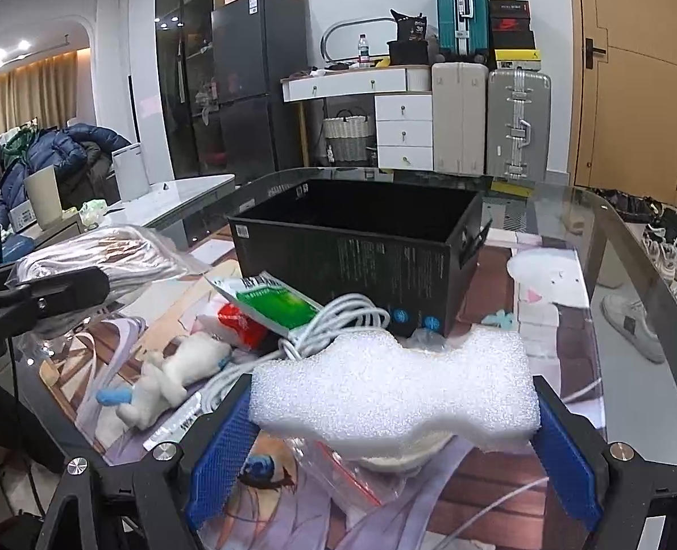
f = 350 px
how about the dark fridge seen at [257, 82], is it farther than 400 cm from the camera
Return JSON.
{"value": false}

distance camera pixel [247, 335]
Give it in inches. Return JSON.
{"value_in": 9}

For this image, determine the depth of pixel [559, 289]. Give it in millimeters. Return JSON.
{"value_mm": 258}

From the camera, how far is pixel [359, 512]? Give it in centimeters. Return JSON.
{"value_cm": 13}

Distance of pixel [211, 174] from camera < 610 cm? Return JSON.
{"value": true}

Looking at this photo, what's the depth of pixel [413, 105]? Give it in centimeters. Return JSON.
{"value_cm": 180}

